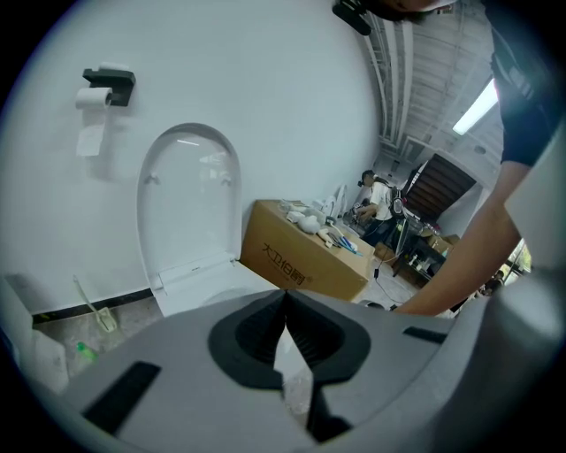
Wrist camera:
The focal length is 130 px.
Let me know the depth of the raised lid at column 187, row 199. I need it in inches. Format: JSON
=> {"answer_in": 14.8}
Camera distance of point column 335, row 242, in inches? Format: JSON
=> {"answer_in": 28.3}
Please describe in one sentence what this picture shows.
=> A wide-angle view over a grey and black gripper shows a white toilet with its lid up beside a box holding assorted items, with people and equipment in a larger room to the right.
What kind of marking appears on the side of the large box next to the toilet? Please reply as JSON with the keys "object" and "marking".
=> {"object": "large box", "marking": "dark printed Chinese characters"}
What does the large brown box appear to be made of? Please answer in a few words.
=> It appears to be cardboard.
Need the camera-distance difference: point column 378, row 144 minus point column 368, row 130. I need it in inches. Format: JSON
=> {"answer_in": 36.5}
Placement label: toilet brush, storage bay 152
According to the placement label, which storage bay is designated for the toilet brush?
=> The toilet brush is designated for storage bay 152.
